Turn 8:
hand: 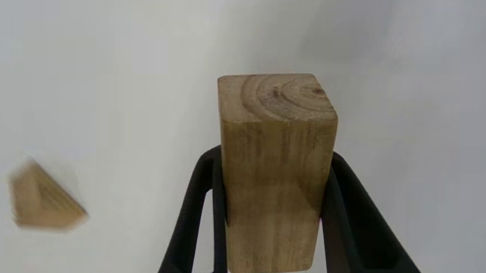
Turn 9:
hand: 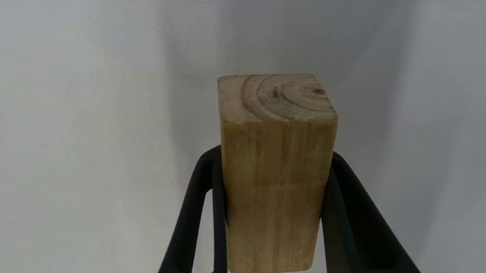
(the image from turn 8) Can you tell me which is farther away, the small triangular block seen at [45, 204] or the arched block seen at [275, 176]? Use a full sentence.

Comparing how far the small triangular block seen at [45, 204] and the arched block seen at [275, 176] are from the camera, the farther is the small triangular block.

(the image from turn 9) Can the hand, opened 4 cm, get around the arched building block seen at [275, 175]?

yes

